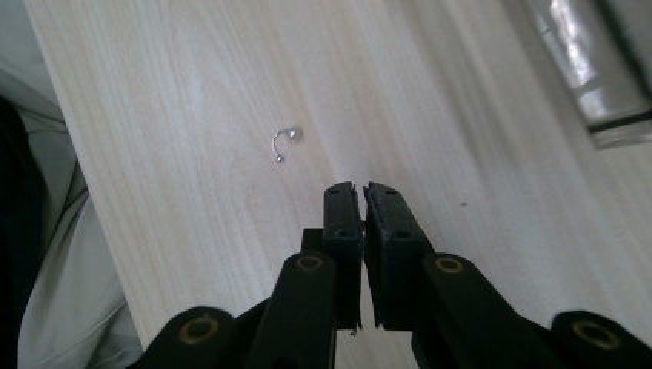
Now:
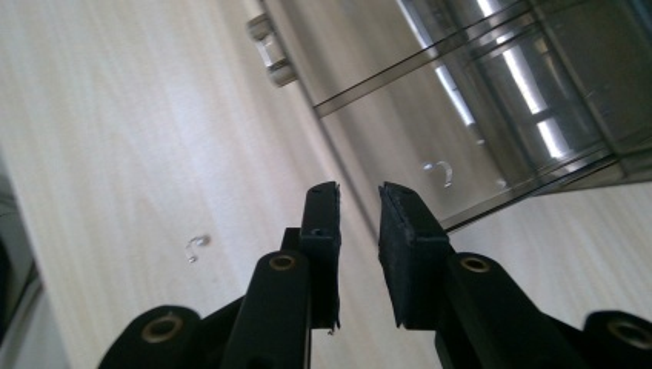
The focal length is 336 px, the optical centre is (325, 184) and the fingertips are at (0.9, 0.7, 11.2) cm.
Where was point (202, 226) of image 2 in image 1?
[293, 115]
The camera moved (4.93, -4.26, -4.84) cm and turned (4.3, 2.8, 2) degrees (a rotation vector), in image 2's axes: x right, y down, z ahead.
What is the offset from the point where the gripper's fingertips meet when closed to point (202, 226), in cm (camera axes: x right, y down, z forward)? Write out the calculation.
Same point in image 1: (293, 115)
Lens distortion: small
With the camera's turn undone = (293, 115) rotated by (-4.3, -2.8, -2) degrees = (275, 142)
Shift in y = 142 − 226 = -84 px
Pixels from centre = 142 − 184 = -42 px
Depth = (focal length × move down − pixels from centre × move ahead) ÷ shift = (336 × (-4.26) − (-42) × (-4.84)) ÷ (-84) = (-1431.36 − 203.28) ÷ (-84) = -1634.64 ÷ (-84) = 19.5 cm
Right of the camera = (x − centre x) × depth ÷ focal length = (202 − 325) × 19.5 ÷ 336 = -7.1 cm
Down from the camera = (y − centre y) × depth ÷ focal length = (226 − 184) × 19.5 ÷ 336 = 2.4 cm
From the fingertips = (right, down, depth) − fingertips = (-7.1, 2.4, 19.5) − (0.9, 0.7, 11.2) = (-8.0, 1.7, 8.3) cm
Would the fingertips close on that exact spot? no
